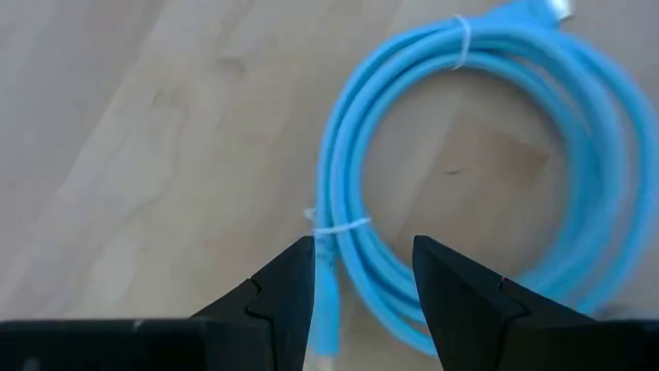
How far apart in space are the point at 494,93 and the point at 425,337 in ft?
0.38

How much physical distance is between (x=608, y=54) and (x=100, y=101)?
0.24 m

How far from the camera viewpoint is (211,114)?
15.0 cm

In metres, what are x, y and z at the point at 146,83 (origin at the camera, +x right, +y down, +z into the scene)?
(-0.084, -0.047, 0.149)

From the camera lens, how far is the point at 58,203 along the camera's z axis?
5.69 inches

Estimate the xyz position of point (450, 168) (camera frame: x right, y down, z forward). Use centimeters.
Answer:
(5.5, -1.0, 15.5)

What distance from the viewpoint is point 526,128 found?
0.16m

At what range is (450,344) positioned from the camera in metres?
0.08

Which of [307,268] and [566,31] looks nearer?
[307,268]

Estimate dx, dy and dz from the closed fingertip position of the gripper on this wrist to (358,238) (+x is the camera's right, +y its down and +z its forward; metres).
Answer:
(0.001, 0.001, 0.028)

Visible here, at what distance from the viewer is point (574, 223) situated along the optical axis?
0.474 feet

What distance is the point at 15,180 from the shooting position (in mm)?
144

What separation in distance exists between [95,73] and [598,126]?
0.22 metres

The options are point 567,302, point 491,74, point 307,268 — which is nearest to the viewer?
point 307,268

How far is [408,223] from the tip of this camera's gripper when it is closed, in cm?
5.0

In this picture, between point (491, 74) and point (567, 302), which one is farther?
point (491, 74)

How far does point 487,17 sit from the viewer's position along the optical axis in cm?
14.8

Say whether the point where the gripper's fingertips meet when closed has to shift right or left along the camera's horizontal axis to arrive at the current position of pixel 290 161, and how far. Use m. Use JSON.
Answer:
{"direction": "left", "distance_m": 0.029}

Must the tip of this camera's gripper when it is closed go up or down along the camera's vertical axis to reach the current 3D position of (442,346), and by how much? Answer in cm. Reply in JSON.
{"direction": "down", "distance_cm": 2.1}

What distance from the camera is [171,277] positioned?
0.15m

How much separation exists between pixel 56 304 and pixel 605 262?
0.24 m

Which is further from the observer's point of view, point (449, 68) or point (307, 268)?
point (449, 68)

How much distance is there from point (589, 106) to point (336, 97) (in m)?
0.11

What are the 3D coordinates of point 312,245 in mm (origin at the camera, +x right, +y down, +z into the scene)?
(-6, 17, 100)

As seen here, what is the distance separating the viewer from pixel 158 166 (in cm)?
14.8

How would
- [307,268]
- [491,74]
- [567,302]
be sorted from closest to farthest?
[307,268] < [567,302] < [491,74]
